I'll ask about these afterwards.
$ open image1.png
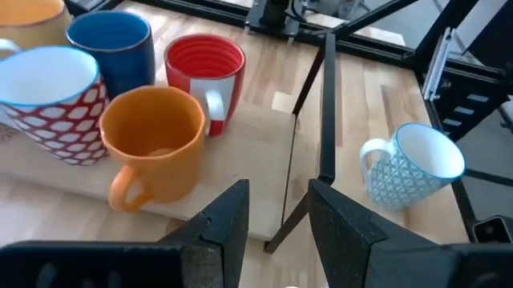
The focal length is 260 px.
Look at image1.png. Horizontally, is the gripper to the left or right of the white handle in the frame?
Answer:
left
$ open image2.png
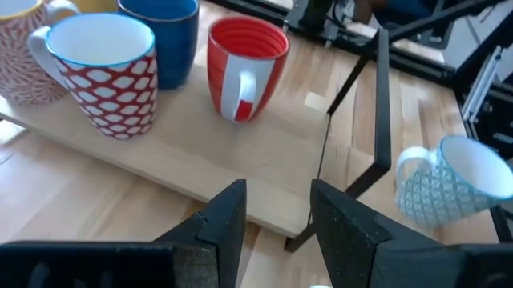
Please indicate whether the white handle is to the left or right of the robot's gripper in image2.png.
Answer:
left
